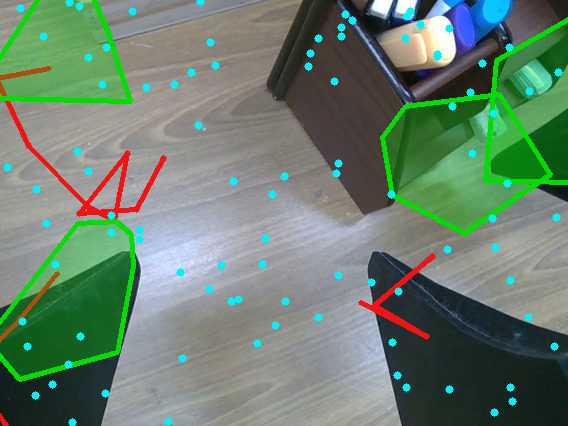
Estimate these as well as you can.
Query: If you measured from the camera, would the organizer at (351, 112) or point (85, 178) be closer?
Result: the organizer at (351, 112)
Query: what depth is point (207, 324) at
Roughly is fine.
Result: 0.31 meters
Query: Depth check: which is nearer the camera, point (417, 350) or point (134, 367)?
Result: point (417, 350)
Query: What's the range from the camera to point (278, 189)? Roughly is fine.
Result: 0.34 meters
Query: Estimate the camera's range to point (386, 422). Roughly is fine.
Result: 0.32 meters
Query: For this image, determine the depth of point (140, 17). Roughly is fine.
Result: 0.32 meters
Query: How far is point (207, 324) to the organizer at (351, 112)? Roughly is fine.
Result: 0.19 meters
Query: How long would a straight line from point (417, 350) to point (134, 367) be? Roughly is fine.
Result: 0.25 meters
